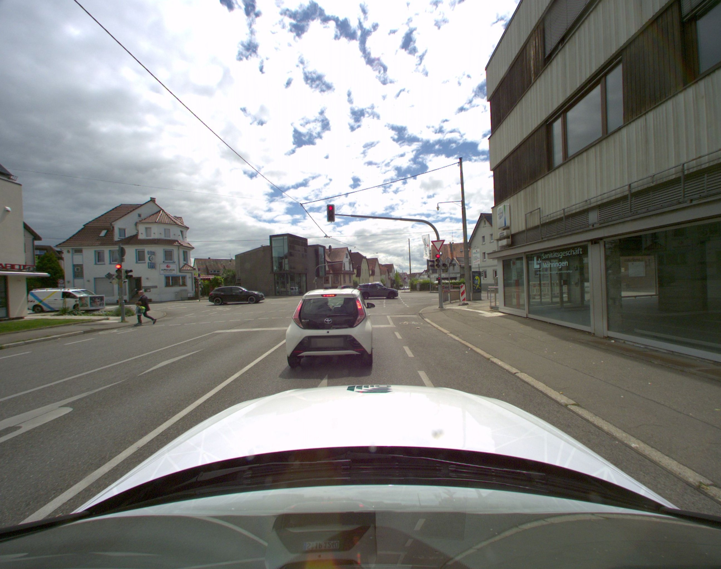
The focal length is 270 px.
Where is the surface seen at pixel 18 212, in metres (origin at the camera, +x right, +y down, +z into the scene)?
(-18.92, -3.78, 14.70)

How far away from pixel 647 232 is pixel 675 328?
2.67 m

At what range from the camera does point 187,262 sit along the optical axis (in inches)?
1508

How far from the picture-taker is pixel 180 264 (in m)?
36.5

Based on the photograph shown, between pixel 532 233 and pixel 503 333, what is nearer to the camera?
pixel 503 333

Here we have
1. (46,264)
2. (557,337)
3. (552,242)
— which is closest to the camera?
(557,337)

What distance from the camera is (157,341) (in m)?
8.48

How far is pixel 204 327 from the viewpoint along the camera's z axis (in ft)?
37.6

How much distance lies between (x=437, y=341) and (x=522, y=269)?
5024 millimetres

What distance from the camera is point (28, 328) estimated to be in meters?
11.2

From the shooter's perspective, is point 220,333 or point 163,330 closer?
point 220,333

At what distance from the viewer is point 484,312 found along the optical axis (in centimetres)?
1199

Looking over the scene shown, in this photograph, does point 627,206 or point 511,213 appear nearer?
point 627,206

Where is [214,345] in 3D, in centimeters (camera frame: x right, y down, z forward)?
(-417, 170, 743)

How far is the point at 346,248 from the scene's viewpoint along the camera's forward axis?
65815 mm

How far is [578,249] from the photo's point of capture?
7087 mm

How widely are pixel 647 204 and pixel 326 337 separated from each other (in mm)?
6683

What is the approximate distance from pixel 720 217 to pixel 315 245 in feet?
167

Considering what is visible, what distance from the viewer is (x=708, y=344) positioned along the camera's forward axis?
14.9 ft

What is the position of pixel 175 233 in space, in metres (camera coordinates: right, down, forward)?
(-25.63, -6.62, 36.38)

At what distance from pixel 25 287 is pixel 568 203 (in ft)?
83.7

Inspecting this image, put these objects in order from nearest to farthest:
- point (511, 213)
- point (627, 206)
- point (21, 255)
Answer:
point (627, 206), point (511, 213), point (21, 255)

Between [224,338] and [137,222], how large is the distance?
122 ft
